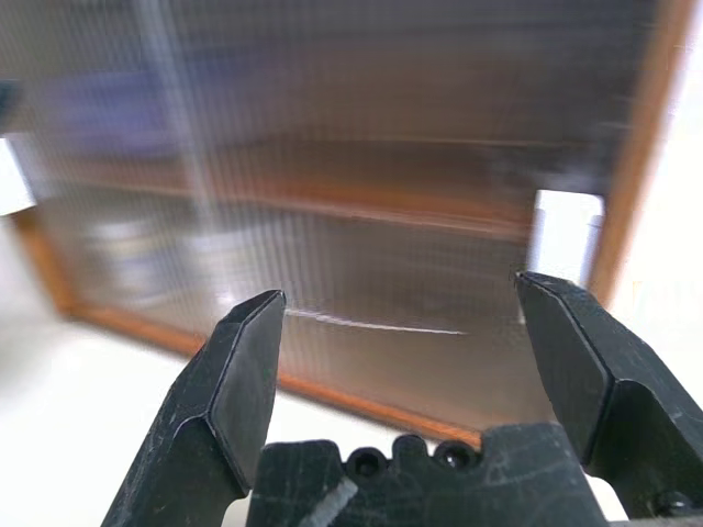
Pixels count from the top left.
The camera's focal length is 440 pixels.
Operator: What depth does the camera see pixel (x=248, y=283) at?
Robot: 391 millimeters.
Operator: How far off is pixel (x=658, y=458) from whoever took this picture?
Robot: 62 millimeters.
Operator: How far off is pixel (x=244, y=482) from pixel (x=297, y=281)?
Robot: 295 millimeters.
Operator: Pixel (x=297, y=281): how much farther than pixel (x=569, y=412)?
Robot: 289 millimeters.
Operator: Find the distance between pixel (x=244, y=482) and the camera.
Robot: 74 millimeters.
